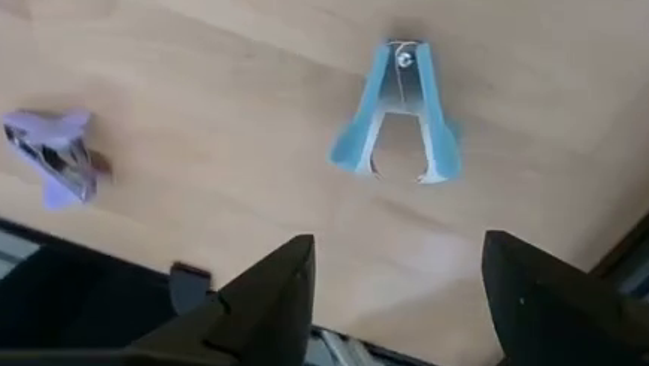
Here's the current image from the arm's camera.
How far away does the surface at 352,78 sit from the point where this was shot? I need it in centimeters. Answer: 19.9
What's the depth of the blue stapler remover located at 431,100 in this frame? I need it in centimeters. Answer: 17.4
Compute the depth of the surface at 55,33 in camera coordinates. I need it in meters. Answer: 0.229
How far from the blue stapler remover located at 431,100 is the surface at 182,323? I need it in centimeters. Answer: 13.2
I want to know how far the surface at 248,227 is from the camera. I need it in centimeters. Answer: 28.3
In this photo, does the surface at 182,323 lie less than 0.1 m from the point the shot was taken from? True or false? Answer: True
